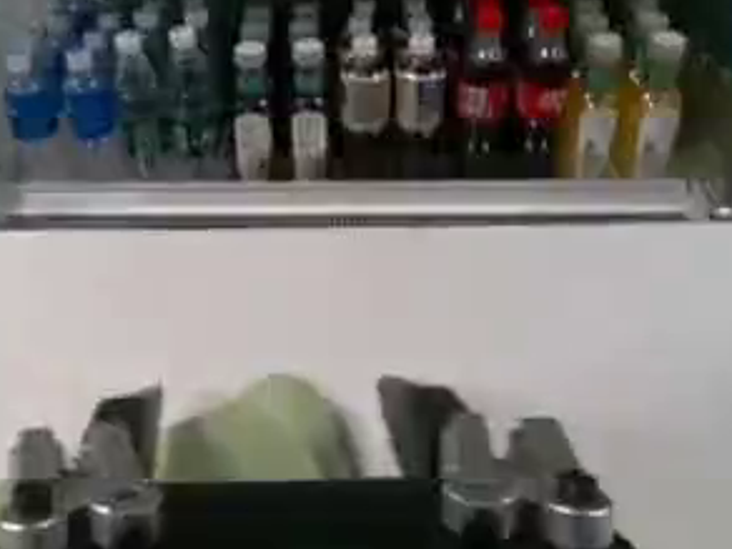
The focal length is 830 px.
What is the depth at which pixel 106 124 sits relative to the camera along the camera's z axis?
1057 mm

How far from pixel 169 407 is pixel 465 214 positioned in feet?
2.774

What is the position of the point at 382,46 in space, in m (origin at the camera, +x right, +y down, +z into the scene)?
(0.019, -0.288, 1.048)

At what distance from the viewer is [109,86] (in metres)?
1.042

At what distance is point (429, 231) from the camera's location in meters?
0.307

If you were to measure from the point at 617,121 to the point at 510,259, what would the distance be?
0.862 metres

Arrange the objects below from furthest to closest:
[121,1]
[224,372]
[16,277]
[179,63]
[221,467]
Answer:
[121,1] → [179,63] → [16,277] → [224,372] → [221,467]

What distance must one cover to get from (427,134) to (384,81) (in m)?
0.091

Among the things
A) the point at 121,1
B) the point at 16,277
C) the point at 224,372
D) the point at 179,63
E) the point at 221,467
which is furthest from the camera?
the point at 121,1

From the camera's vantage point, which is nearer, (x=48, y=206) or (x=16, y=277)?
(x=16, y=277)

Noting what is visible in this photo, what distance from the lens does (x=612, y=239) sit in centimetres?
30.5

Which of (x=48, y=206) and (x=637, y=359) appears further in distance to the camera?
(x=48, y=206)

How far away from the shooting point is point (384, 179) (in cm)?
109.3

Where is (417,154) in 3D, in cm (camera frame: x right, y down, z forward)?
(6.4, -15.7, 109.1)

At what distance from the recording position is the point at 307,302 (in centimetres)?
27.4

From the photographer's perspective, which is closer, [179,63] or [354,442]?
[354,442]

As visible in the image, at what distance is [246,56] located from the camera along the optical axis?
1.017 m

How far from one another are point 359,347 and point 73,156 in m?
0.943

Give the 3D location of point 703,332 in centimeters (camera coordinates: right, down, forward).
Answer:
(10.0, 1.7, 26.6)

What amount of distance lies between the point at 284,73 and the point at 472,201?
29.2 centimetres

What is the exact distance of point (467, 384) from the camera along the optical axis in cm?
24.5

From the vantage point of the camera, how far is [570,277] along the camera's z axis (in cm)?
28.7

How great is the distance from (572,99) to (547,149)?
0.073 m
